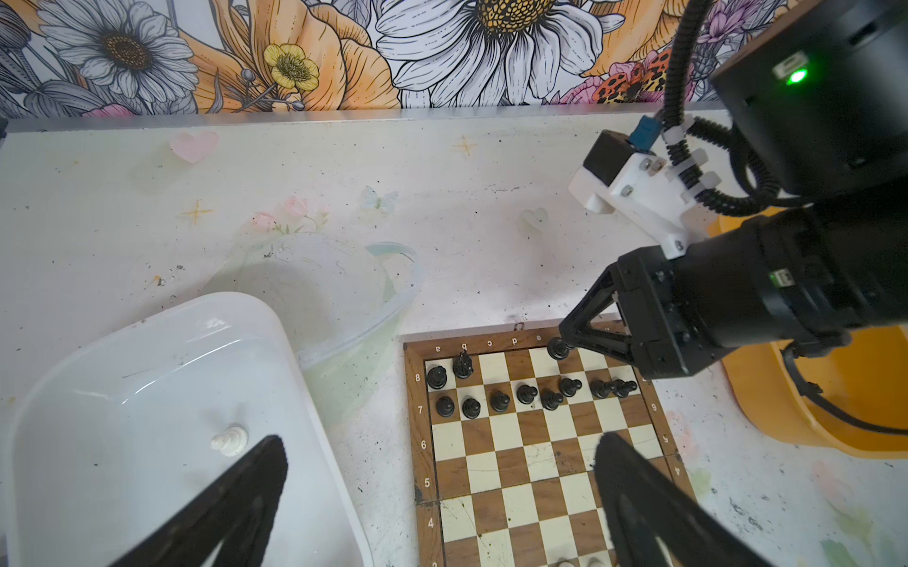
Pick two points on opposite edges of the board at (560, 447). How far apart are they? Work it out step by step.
True size ≈ 23.8 cm
Endpoints: (413, 459), (673, 439)
Apparent size = √((673 − 413)² + (459 − 439)²) = 261 px
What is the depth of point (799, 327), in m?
0.142
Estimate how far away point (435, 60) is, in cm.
43.0
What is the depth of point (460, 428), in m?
0.274
